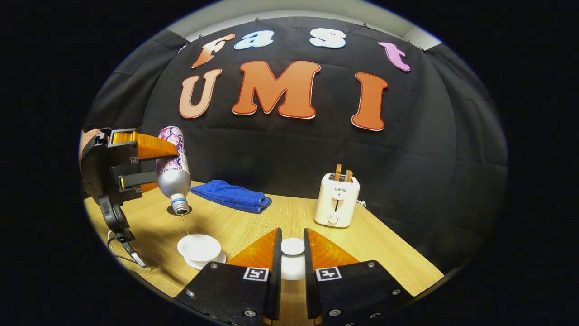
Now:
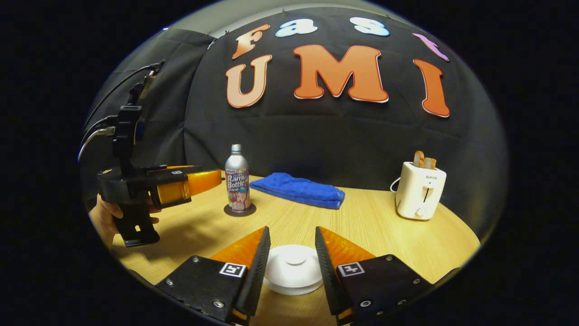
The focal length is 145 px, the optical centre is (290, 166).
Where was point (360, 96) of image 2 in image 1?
[288, 113]
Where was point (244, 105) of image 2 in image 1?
[191, 116]
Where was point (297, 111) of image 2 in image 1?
[233, 125]
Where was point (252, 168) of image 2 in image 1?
[194, 174]
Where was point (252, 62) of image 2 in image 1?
[205, 75]
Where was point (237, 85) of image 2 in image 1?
[188, 96]
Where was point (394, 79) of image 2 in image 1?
[327, 95]
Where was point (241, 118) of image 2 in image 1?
[188, 128]
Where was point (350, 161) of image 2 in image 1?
[276, 171]
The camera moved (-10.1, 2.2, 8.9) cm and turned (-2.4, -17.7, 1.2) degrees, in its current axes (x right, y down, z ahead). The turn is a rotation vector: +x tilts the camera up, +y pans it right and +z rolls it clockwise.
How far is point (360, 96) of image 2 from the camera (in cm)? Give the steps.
In image 1: (288, 113)
Lens distortion: too large to triangulate
Depth ≈ 44.1 cm
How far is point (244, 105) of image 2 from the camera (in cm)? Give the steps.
In image 1: (191, 116)
Lens distortion: too large to triangulate
Depth ≈ 64.4 cm
